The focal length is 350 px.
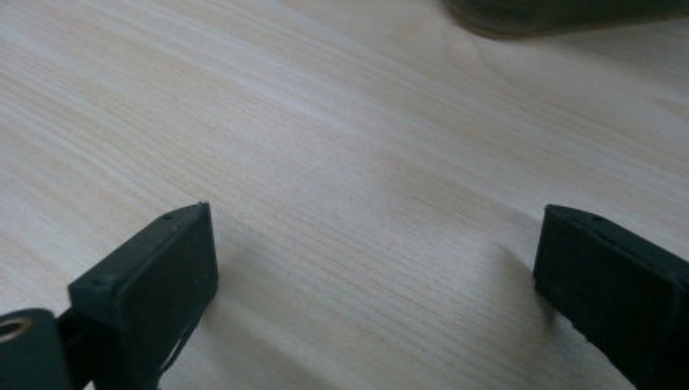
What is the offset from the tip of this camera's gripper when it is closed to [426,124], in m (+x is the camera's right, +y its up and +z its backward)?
(0.020, 0.031, -0.012)

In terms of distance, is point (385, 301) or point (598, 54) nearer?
point (385, 301)

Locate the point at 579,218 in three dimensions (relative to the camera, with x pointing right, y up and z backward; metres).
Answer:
(0.051, -0.005, -0.076)

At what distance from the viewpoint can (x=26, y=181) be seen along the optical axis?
11.3cm

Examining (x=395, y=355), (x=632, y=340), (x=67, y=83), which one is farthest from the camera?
(x=67, y=83)

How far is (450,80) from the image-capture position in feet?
0.44

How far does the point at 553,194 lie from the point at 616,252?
51mm

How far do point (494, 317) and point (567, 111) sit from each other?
82 mm

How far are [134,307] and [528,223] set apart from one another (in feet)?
0.34

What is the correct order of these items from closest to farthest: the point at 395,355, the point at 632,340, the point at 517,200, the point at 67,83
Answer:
the point at 632,340
the point at 395,355
the point at 517,200
the point at 67,83

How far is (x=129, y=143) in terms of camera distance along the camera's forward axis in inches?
4.72

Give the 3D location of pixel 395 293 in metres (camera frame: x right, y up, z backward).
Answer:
(0.014, -0.027, -0.097)

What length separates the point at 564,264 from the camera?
7.7 cm

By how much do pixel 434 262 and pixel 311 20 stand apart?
11.3cm

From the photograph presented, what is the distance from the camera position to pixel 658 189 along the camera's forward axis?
112 millimetres

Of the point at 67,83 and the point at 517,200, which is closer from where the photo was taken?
the point at 517,200

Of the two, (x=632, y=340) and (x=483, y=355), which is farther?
(x=483, y=355)

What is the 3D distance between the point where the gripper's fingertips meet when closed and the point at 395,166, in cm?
1.8

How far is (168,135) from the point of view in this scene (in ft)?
0.40

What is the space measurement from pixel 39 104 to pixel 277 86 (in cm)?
8.6

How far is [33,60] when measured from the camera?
0.454 feet

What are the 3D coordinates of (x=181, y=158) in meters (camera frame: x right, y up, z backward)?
(-0.054, 0.012, -0.117)

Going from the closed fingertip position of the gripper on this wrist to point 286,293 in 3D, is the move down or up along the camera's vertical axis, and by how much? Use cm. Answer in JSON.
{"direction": "down", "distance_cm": 2.1}

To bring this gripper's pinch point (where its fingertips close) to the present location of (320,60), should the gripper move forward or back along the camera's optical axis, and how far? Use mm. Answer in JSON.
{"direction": "forward", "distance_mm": 26}

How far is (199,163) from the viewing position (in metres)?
0.12

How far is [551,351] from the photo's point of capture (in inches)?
3.55

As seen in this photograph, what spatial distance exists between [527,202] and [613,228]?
0.04m
